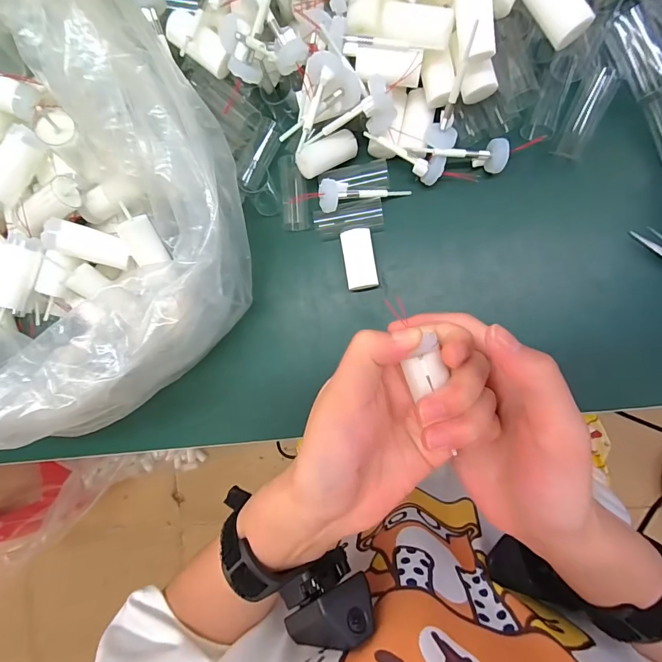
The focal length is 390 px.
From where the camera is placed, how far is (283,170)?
277 millimetres

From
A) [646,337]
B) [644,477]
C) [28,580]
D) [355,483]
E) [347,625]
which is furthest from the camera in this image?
[28,580]

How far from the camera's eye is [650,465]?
37.05 inches

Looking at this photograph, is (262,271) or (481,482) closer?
(481,482)

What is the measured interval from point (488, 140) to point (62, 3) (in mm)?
249

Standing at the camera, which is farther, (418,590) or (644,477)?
(644,477)

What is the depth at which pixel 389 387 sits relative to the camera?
7.65 inches

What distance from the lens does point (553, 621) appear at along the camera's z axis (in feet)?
0.79

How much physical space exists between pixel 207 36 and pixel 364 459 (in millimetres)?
273

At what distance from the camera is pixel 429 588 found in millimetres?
245

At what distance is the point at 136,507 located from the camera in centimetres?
119.0

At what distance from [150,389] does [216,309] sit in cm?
8.3

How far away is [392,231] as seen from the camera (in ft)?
0.93

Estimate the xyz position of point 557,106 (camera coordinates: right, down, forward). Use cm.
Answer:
(14.5, -14.4, 25.0)

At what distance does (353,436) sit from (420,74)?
0.23 metres

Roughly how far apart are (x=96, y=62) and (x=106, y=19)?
2.7 centimetres

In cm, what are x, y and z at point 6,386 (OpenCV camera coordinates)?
(-17.5, 3.0, 21.0)

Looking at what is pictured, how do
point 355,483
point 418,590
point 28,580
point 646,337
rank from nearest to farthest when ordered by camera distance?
1. point 355,483
2. point 418,590
3. point 646,337
4. point 28,580

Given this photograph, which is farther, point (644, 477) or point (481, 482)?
point (644, 477)

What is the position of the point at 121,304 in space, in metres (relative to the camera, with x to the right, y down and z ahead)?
(-0.113, -0.015, 0.210)

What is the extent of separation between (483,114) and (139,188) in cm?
22.6

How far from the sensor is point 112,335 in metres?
0.21

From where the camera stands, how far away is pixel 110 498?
44.30 inches
